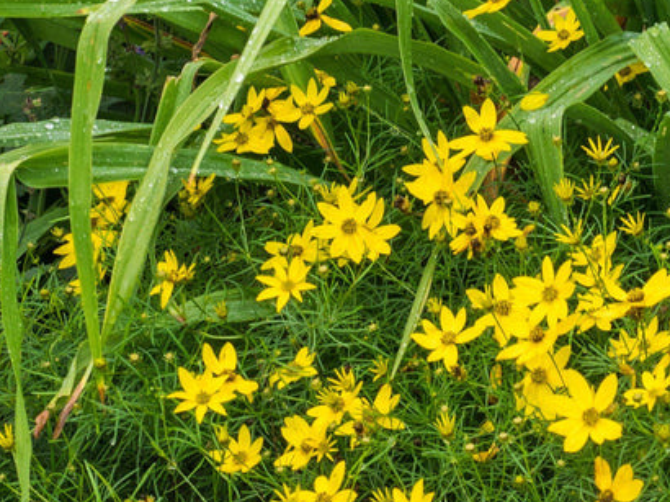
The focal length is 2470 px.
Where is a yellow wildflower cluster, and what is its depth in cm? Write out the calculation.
Pixel: (283, 112)
Edge pixels: (221, 151), (343, 26)
Apparent size = sqrt((343 - 221)^2 + (151 - 26)^2) = 175 px
True size: about 9.1 cm
Depth = focal length * true size / apparent size = 2470 * 9.1 / 175 = 128.4 cm
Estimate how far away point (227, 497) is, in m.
1.235
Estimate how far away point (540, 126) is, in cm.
121.4
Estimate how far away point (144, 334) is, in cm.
126.3
